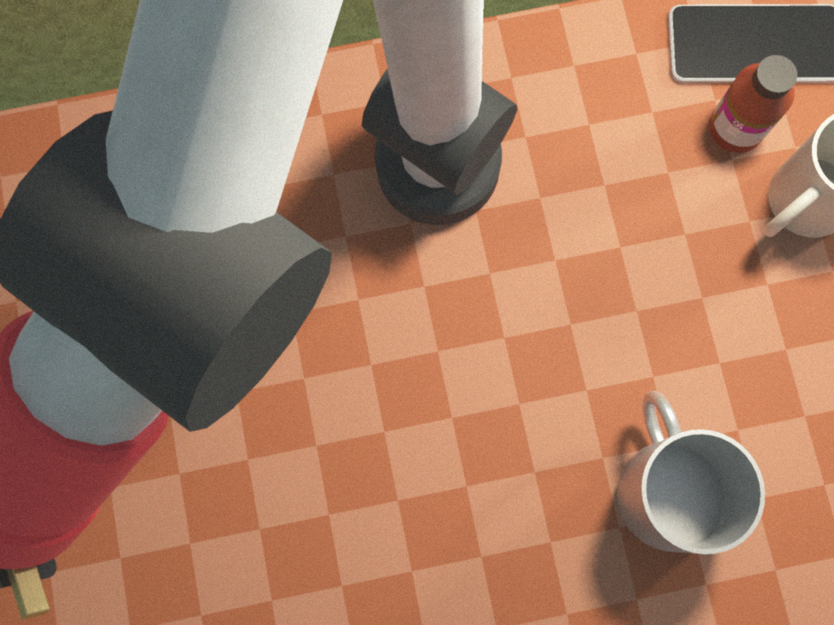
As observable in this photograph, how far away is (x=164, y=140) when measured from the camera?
1.043ft

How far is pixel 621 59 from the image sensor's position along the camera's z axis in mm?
888

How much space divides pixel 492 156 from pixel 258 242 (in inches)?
20.57

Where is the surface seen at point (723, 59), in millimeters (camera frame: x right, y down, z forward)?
(261, -215, 878)

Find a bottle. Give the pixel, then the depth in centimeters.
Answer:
(753,104), 79.2 centimeters

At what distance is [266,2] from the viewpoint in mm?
303

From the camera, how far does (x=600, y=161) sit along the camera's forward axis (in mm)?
868

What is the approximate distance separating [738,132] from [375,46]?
1.026ft

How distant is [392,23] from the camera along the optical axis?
0.546 m

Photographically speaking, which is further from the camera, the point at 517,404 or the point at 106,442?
the point at 517,404

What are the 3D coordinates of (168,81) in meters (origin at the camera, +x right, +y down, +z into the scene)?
(-0.075, -0.070, 0.312)

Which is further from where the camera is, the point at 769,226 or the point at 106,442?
the point at 769,226

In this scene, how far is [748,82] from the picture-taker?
790 mm

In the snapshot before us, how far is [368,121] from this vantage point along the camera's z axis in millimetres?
753

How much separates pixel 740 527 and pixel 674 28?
1.391ft

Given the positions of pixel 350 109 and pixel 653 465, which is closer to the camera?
pixel 653 465

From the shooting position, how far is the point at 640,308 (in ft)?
2.761

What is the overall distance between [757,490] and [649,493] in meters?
0.102
